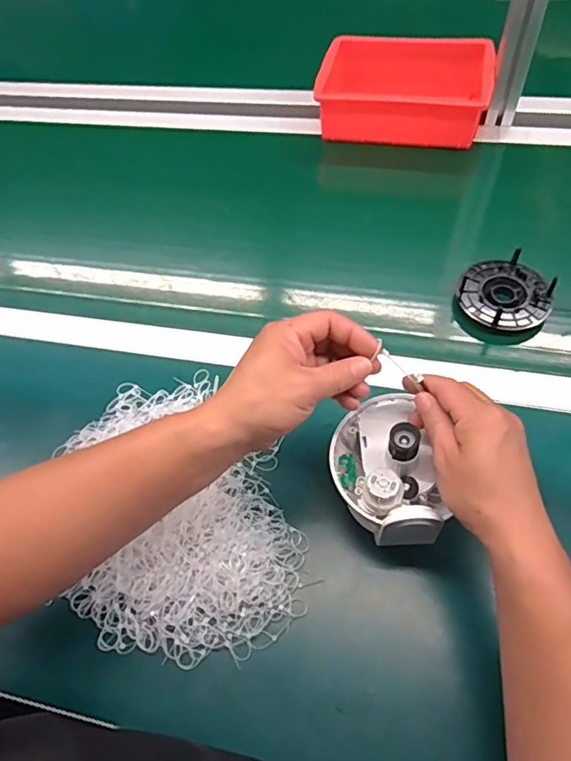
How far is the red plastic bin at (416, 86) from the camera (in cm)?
78.4
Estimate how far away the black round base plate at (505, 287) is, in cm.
58.5
